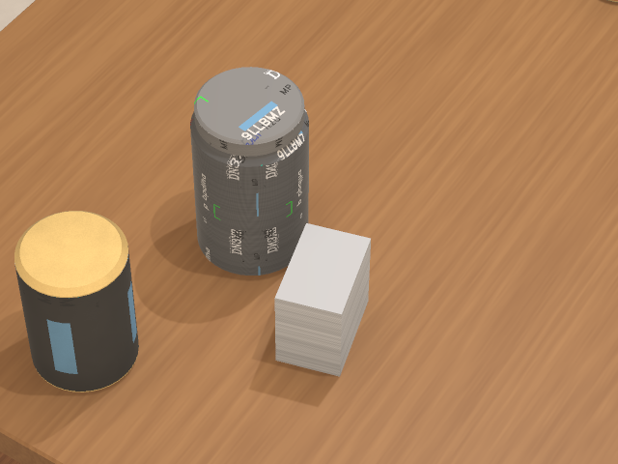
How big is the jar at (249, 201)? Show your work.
Actual size ≈ 15.2 cm
Edges: (249, 67), (249, 275)
Size in pixels = 275 - 67 = 208 px
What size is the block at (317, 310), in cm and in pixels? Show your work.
Actual size ≈ 9.6 cm
Edges: (304, 366), (338, 231)
Size in pixels = sqrt((338 - 304)^2 + (366 - 231)^2) = 139 px
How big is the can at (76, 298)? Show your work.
Actual size ≈ 12.5 cm
Edges: (66, 212), (88, 390)
Size in pixels = sqrt((88 - 66)^2 + (390 - 212)^2) = 179 px
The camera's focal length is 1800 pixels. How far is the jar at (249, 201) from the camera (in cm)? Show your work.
Distance from the camera = focal length * actual size / size in pixels = 1800 * 15.2 / 208 = 131.5 cm
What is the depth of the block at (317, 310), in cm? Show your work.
Distance from the camera = focal length * actual size / size in pixels = 1800 * 9.6 / 139 = 124.3 cm
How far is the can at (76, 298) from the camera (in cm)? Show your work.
Distance from the camera = focal length * actual size / size in pixels = 1800 * 12.5 / 179 = 125.7 cm
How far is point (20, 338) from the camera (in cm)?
125.5
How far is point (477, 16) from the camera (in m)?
1.479
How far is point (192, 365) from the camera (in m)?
1.240
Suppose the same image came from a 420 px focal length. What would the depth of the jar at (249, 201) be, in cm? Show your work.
Distance from the camera = focal length * actual size / size in pixels = 420 * 15.2 / 208 = 30.7 cm
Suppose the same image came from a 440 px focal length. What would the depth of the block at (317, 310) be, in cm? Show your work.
Distance from the camera = focal length * actual size / size in pixels = 440 * 9.6 / 139 = 30.4 cm
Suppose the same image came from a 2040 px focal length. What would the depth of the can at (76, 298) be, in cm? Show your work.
Distance from the camera = focal length * actual size / size in pixels = 2040 * 12.5 / 179 = 142.5 cm
